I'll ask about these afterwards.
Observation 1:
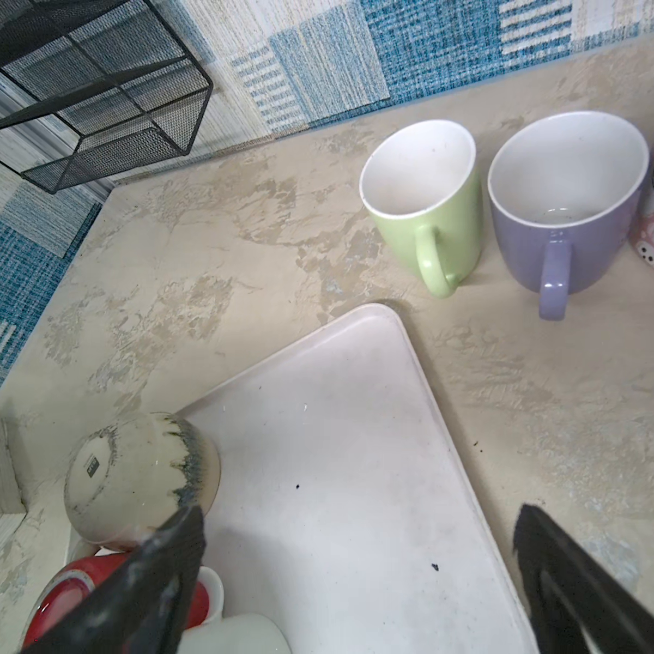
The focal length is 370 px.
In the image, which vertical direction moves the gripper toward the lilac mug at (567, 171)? Up
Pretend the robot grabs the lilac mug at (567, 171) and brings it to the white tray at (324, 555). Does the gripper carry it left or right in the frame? Left
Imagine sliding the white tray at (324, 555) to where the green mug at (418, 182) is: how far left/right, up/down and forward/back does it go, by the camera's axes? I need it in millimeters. 74 millimeters to the right, then 264 millimeters up, then 34 millimeters forward
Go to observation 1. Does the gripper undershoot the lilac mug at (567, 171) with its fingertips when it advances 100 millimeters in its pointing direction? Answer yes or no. Yes
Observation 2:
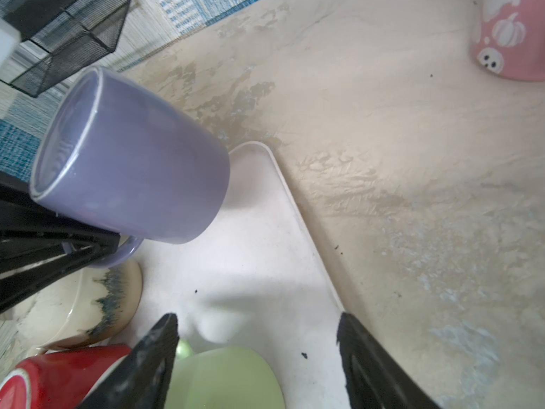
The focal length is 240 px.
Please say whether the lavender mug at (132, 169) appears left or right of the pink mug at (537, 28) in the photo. Left
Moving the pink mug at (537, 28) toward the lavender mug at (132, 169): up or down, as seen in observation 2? Down
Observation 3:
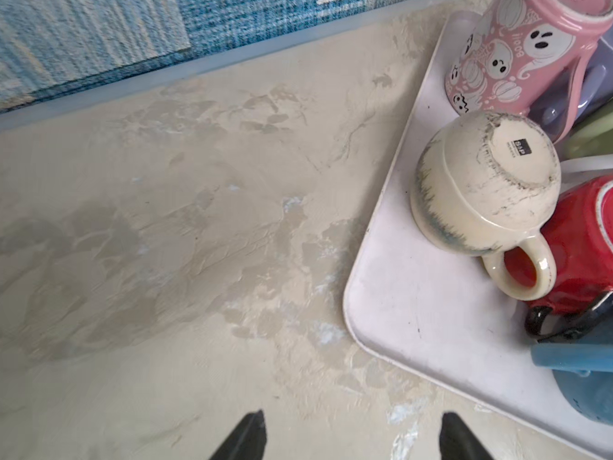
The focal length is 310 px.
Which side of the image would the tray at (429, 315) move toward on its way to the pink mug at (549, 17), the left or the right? Right
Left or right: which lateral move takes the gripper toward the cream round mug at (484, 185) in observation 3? Right
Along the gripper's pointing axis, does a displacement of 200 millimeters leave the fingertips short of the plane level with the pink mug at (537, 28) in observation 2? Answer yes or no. No
